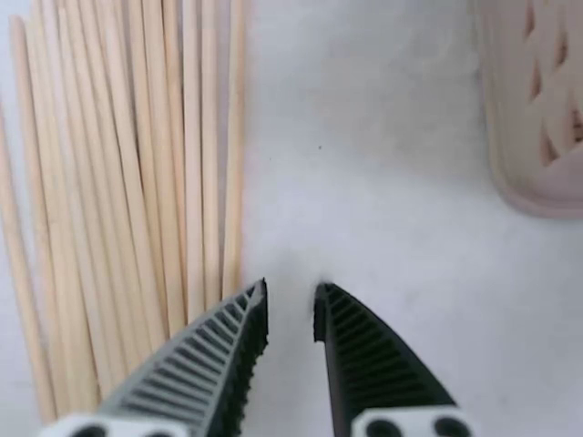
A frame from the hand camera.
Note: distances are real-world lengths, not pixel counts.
pixel [72, 188] / pixel [149, 225] distance: 3.9 centimetres
pixel [163, 135] camera range: 16.7 centimetres
the chopsticks located at [138, 182] observed depth: 16.7 centimetres
Distance (the chopsticks located at [138, 182], pixel [213, 248]): 4.2 centimetres
range to pixel [191, 44]: 17.0 centimetres
